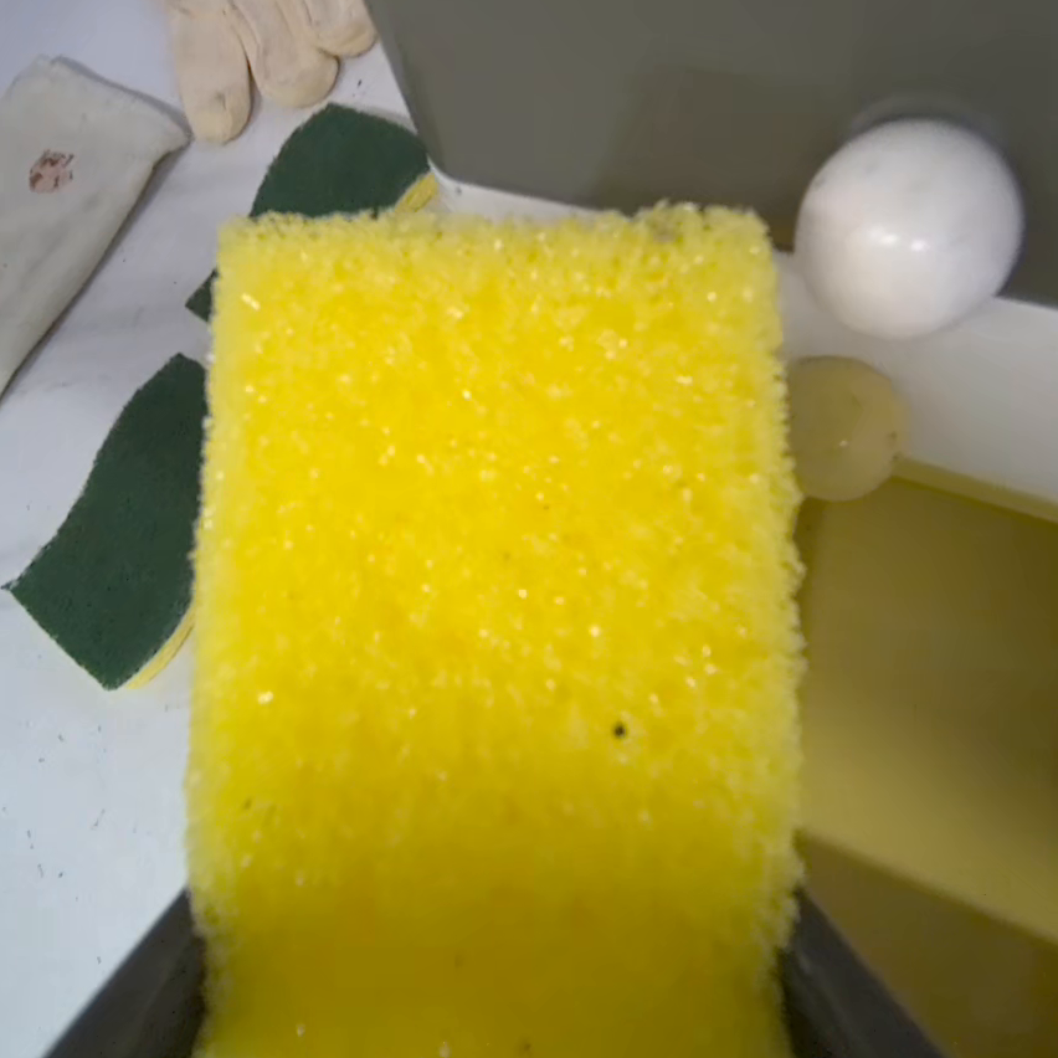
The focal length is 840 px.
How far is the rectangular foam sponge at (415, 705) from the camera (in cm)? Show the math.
Real span: about 6.4 cm
Edge pixels: (191, 705), (797, 705)
Apparent span = 797 - 191 = 606 px
Depth = focal length * real span / apparent span = 840 * 6.4 / 606 = 8.9 cm
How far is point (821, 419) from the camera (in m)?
0.173
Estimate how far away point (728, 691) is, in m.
0.084
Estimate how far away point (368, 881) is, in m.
0.083
